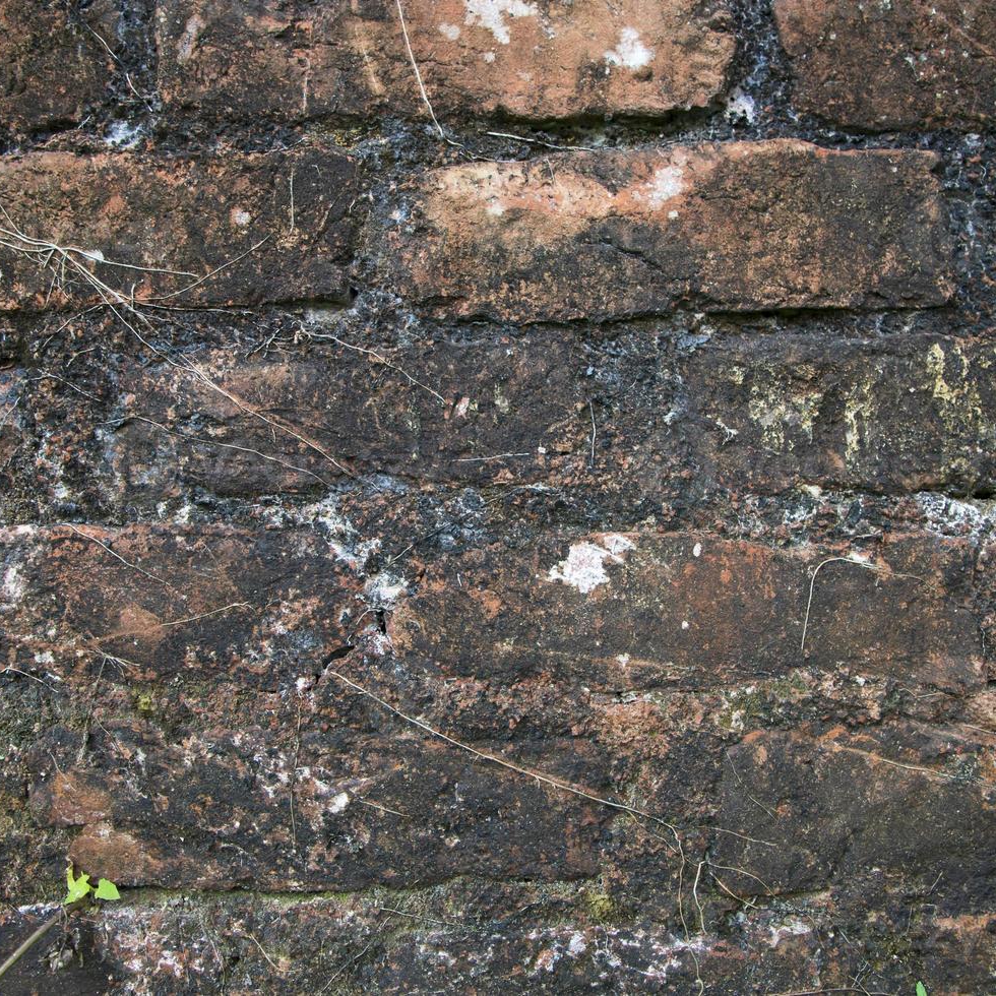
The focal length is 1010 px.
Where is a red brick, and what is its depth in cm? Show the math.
Location: (676, 231)
Endpoints: (393, 239), (945, 226)
Size in pixels = sqrt((945 - 393)^2 + (239 - 226)^2) = 552 px
Real size: about 21.3 cm
Distance = focal length * real size / size in pixels = 1010 * 21.3 / 552 = 39.0 cm
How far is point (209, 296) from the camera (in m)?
0.395
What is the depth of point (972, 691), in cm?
39.3
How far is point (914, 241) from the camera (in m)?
0.394
